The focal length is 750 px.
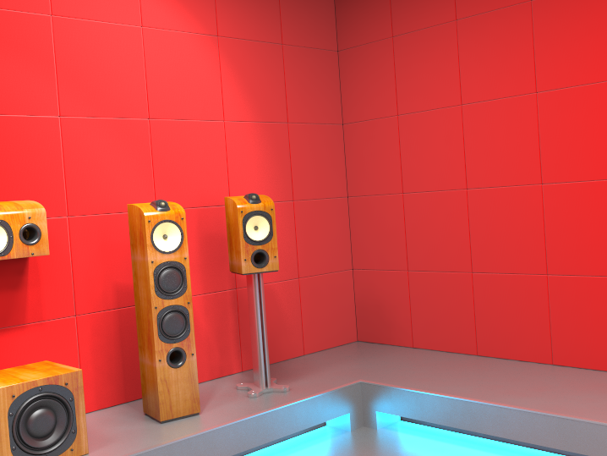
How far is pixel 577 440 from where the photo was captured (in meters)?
3.13

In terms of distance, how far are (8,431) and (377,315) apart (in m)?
2.62

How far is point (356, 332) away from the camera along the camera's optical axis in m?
5.19

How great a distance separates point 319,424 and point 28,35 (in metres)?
2.50

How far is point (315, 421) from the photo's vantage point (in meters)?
3.85

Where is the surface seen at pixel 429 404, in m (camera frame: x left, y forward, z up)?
(-0.63, 3.72, -0.88)

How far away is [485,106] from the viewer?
427 cm

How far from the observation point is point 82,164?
12.7 ft

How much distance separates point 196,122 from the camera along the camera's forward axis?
4341 mm

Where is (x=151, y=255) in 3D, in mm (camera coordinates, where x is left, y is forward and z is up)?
(706, 3549, -126)

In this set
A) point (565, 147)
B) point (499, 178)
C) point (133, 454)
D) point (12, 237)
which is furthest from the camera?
point (499, 178)

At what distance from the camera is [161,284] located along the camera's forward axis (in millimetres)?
3572

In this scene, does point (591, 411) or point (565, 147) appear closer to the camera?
point (591, 411)

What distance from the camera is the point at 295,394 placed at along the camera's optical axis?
12.8ft

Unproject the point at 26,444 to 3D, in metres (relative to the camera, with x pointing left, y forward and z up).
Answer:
(1.10, 3.05, -0.86)

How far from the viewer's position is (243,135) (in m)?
4.56

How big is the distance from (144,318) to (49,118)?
110cm

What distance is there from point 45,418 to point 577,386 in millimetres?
2443

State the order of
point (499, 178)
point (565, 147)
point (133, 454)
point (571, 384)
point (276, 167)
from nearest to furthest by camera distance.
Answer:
point (133, 454) → point (571, 384) → point (565, 147) → point (499, 178) → point (276, 167)

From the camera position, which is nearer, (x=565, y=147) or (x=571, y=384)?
(x=571, y=384)

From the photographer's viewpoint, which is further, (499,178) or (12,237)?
(499,178)

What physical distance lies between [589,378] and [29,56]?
10.5 feet

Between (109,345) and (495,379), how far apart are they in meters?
2.02
